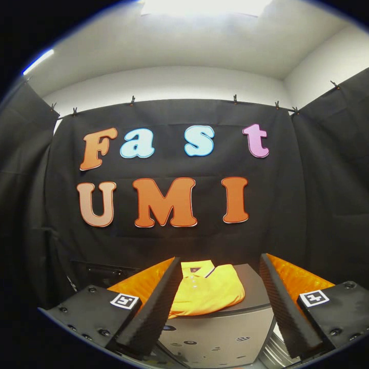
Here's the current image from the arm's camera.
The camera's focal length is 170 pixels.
The image puts the point at <300, 112> at a depth of 41.1 inches.
The image puts the point at <159, 80> at a depth of 60.7 inches.
The image puts the point at <309, 173> at a depth of 38.6 inches.
The image puts the point at <342, 257> at a depth of 22.1 inches.
The image puts the point at <187, 131> at a depth of 45.5 inches.
